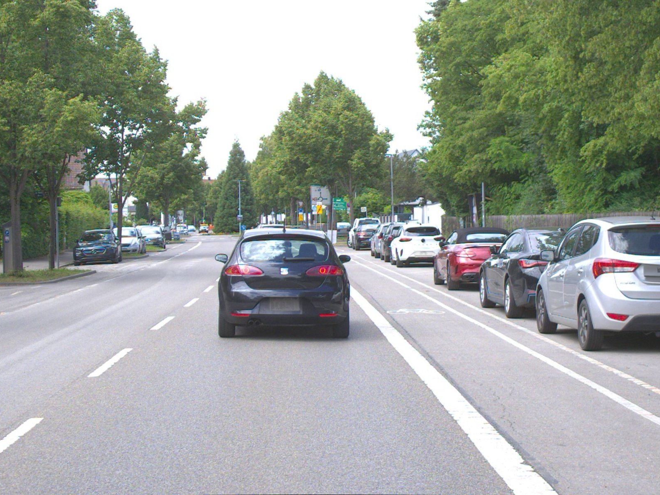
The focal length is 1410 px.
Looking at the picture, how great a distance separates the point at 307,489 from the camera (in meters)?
8.12

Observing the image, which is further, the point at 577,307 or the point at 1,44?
the point at 1,44

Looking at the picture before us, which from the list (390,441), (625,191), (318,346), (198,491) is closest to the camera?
(198,491)

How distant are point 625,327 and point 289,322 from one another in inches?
159

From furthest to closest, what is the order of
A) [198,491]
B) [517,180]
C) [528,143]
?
[517,180], [528,143], [198,491]

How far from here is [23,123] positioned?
1579 inches

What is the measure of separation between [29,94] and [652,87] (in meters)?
19.7

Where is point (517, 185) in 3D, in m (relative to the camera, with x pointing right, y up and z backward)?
(7.50, 2.49, -56.72)

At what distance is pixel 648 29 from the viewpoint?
23410mm

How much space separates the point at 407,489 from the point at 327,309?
9.33 meters

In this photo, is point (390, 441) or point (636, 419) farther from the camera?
point (636, 419)

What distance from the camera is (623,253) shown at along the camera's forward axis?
54.5 ft

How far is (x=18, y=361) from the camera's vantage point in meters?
15.8

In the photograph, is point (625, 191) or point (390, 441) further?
point (625, 191)

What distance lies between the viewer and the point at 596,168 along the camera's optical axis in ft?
130

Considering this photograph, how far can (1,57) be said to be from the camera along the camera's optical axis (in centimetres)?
4073

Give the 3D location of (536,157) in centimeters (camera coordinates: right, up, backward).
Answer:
(771, 333, -5280)

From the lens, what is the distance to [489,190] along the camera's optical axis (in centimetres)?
6378

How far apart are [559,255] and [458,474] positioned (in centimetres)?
1046

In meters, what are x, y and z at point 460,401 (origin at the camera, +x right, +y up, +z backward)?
(1.12, -1.31, -12.16)

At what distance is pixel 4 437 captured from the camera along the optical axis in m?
10.0

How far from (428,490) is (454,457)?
108cm

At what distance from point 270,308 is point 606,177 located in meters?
23.6
